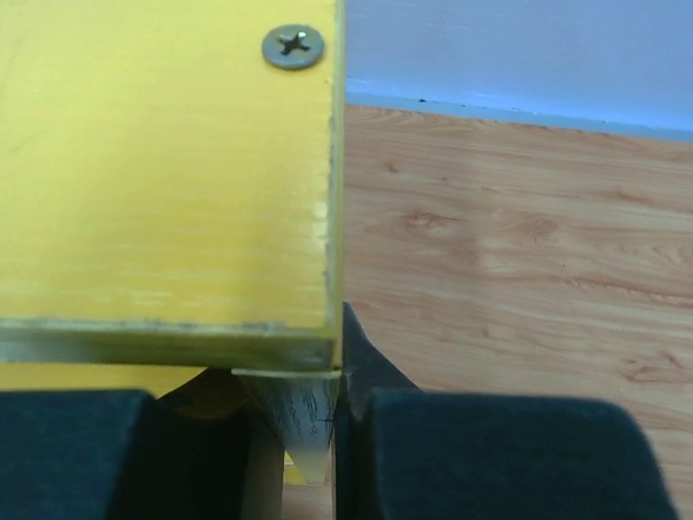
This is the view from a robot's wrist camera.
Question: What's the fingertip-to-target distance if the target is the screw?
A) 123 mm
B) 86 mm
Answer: B

